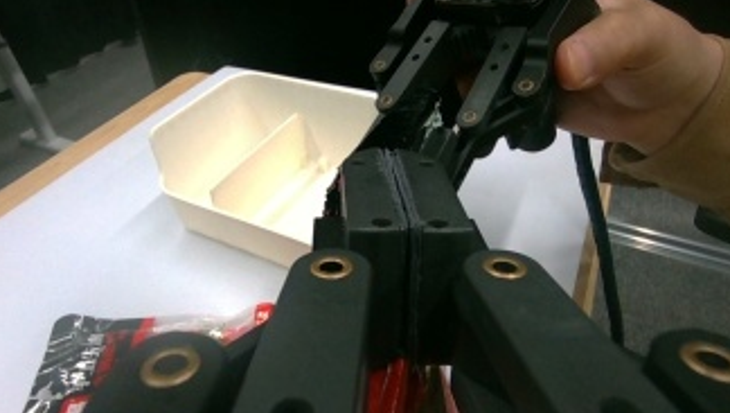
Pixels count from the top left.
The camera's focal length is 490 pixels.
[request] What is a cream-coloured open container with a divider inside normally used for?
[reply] Holding and separating items
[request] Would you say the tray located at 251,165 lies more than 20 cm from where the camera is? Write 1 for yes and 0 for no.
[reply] 1
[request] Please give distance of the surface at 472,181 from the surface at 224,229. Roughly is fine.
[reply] 23 cm.
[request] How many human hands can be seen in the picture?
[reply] There is one human hand.
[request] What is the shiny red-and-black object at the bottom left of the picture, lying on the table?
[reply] It is a printed plastic packet.
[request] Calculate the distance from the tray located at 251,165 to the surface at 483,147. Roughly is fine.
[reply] 27 cm.
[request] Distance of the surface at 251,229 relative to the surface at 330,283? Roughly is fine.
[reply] 31 cm.
